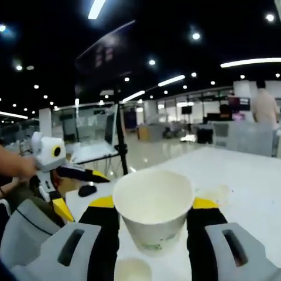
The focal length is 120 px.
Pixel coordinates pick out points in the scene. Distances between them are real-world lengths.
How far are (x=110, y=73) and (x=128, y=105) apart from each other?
578.8cm

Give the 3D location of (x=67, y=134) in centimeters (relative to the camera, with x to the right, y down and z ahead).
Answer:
(-418.7, -36.0, 622.7)

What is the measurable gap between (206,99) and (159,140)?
307.7 centimetres

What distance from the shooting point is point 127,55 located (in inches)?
19.74

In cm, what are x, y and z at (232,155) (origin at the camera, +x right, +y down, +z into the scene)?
(70.4, 11.9, 75.7)

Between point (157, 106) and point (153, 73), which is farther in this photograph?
point (157, 106)

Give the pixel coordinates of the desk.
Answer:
[263, 193]

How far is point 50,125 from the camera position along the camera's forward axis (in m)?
5.75

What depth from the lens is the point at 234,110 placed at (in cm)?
219.7

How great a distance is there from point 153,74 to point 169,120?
256.5cm

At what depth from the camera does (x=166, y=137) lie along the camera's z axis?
235.28 inches

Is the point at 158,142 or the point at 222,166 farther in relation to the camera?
the point at 158,142

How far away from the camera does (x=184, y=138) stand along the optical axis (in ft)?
17.18

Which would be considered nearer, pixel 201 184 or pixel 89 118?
pixel 201 184

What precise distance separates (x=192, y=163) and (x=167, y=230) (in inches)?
29.63

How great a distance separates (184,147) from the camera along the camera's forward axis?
14.035 ft

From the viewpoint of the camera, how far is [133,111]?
616.5cm

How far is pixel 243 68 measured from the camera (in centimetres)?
267.0
